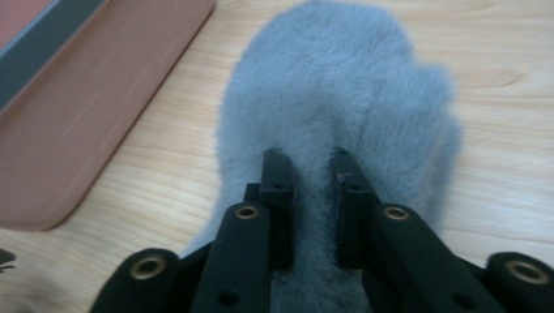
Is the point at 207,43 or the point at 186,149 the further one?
the point at 207,43

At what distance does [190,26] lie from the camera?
0.240 meters

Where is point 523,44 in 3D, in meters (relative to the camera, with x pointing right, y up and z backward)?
(0.154, 0.070, -0.175)

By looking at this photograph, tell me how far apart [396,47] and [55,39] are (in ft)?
0.558

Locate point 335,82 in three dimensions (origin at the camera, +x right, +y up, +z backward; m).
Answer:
(0.024, 0.031, -0.117)

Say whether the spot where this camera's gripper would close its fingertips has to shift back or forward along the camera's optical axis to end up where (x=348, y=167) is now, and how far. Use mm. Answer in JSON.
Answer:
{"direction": "back", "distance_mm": 23}

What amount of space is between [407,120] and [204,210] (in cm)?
12.0

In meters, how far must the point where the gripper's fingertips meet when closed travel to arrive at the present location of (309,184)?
0.018

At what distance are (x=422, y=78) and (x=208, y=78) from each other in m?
0.158

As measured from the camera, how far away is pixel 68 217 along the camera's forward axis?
186mm

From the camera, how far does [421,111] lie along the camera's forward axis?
0.106 meters

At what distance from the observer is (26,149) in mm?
150

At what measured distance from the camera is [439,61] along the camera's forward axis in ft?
0.600

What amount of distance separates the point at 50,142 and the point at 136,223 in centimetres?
6.6

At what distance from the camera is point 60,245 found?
176 millimetres

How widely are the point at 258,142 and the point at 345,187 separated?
0.043 m

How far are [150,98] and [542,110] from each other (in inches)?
10.04

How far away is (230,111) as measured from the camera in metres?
0.123

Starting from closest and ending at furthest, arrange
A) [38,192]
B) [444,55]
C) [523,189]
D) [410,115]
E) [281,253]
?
[281,253] → [410,115] → [523,189] → [38,192] → [444,55]

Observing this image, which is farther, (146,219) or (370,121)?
(146,219)

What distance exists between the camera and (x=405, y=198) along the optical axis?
10.0 centimetres

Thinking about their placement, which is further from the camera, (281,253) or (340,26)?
(340,26)

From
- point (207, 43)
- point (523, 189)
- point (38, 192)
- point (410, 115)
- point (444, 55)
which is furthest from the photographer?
point (207, 43)

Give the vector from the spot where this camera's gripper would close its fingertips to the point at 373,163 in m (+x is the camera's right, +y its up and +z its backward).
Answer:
(0.027, 0.006, 0.008)

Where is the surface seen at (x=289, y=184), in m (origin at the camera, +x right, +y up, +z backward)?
(0.004, -0.008, -0.081)

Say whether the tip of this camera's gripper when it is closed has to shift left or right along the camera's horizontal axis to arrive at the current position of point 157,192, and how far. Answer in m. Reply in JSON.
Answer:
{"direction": "left", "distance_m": 0.085}

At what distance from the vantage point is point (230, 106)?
0.124 m
